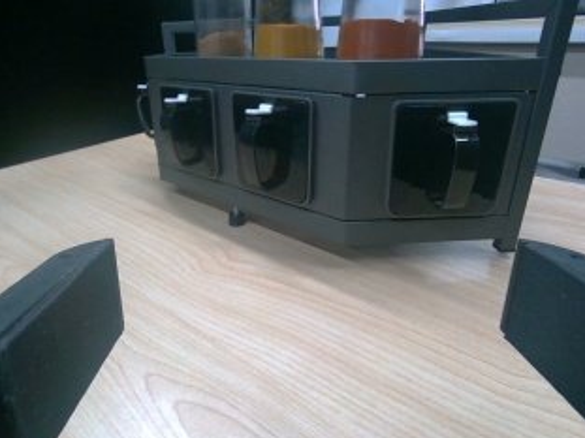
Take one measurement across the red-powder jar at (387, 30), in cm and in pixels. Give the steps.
Actual span ≈ 6.9 cm
Edges: (341, 30), (424, 30)
Span in pixels = 424 − 341 = 83 px
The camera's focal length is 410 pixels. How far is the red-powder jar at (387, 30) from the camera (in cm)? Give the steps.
Depth = focal length × actual span / span in pixels = 410 × 6.9 / 83 = 34.1 cm
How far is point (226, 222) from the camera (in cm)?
44.7
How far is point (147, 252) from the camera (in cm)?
39.3
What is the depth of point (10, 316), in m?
0.065
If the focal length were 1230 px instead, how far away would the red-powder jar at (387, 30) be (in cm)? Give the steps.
Depth = focal length × actual span / span in pixels = 1230 × 6.9 / 83 = 102.3 cm
